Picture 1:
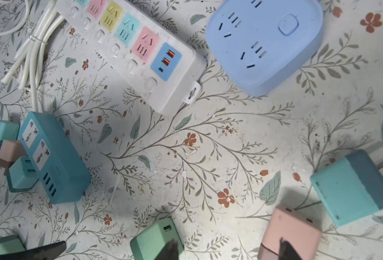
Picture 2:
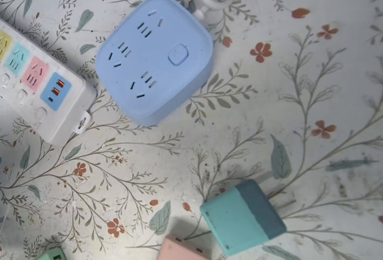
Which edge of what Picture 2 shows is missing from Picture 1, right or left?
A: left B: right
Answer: B
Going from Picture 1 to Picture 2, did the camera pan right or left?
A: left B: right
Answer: B
